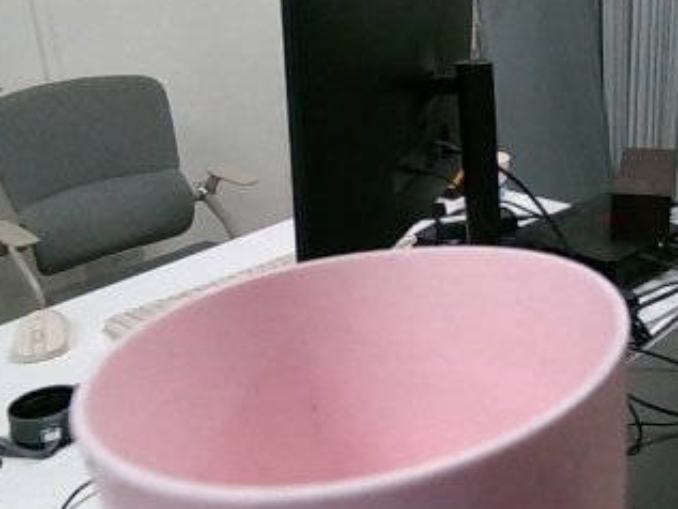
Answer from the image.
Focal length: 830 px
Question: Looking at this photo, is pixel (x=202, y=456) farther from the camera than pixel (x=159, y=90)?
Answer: no

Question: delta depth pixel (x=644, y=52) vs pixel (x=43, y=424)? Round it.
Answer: Depth difference is 1.5 m.

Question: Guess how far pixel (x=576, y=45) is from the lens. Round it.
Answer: It's 2.4 m away.

